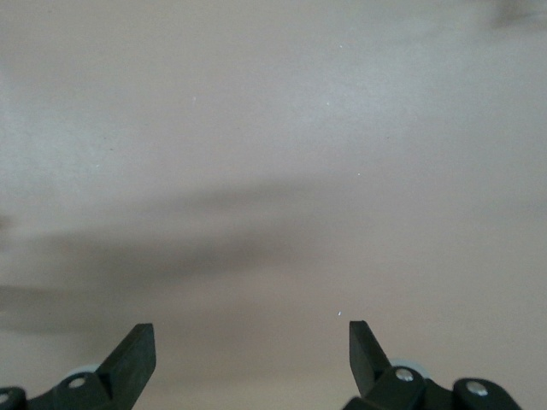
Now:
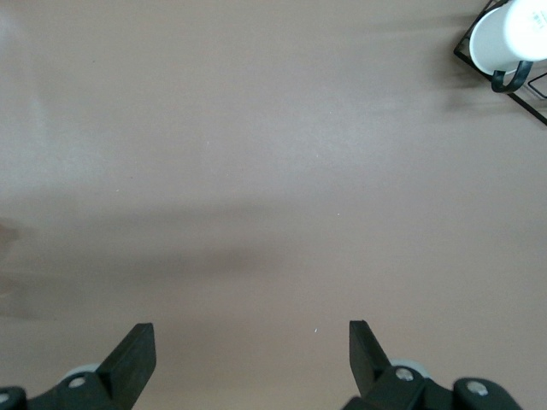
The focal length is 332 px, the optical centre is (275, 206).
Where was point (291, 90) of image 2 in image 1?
[290, 21]
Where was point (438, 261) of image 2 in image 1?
[486, 224]
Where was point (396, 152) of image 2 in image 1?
[428, 89]
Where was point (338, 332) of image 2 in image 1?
[367, 314]
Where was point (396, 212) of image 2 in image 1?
[431, 166]
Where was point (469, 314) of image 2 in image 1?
[528, 286]
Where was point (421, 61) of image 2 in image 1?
out of view
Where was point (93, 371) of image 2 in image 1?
on the gripper
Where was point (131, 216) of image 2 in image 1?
[116, 194]
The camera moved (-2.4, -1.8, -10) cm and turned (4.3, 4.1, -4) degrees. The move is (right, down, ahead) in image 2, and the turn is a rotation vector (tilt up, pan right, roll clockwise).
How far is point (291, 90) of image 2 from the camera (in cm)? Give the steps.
Same point in image 1: (290, 21)
Lens distortion: small
Corrected for the turn = (290, 21) rotated by (-4.3, -4.1, 4) degrees = (278, 53)
Shift in y = 53 - 90 = -37 px
Pixels from centre = 53 - 206 = -153 px
Depth = (focal length · move down - pixels from centre · move ahead) / shift = (332 · (-1.8) - (-153) · (-10)) / (-37) = (-597.6 - 1530) / (-37) = -2127.6 / (-37) = 57.5 cm
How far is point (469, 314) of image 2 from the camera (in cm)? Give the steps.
Same point in image 1: (528, 286)
Lens distortion: small
Corrected for the turn = (528, 286) rotated by (-4.3, -4.1, 4) degrees = (491, 325)
Shift in x = 491 - 469 = 22 px
Pixels from centre = 491 - 275 = 216 px
Depth = (focal length · move right - pixels from centre · move ahead) / shift = (332 · (-2.4) - 216 · (-10)) / 22 = (-796.8 - (-2160)) / 22 = 1363.2 / 22 = 62.0 cm
